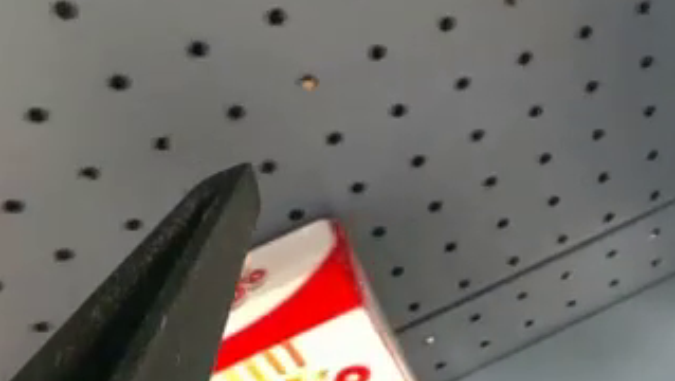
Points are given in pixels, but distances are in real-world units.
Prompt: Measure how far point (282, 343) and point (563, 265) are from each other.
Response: 14.8 cm

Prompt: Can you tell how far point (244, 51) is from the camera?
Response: 21.6 cm

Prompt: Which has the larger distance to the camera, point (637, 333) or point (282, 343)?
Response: point (637, 333)

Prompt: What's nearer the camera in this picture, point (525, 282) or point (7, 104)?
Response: point (7, 104)

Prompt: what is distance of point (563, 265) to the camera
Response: 30.9 cm

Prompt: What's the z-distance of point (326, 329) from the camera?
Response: 22.7 cm

